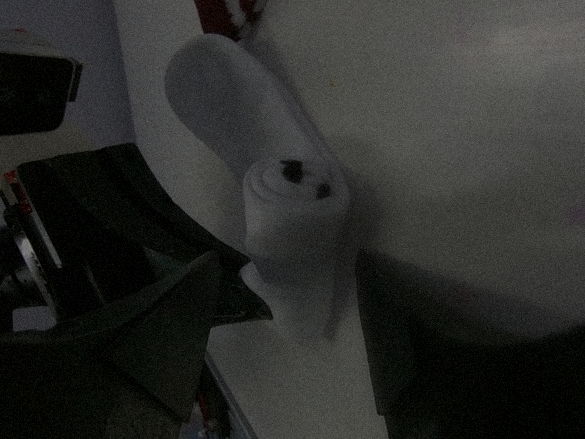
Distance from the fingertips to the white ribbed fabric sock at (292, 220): 2.3 centimetres.
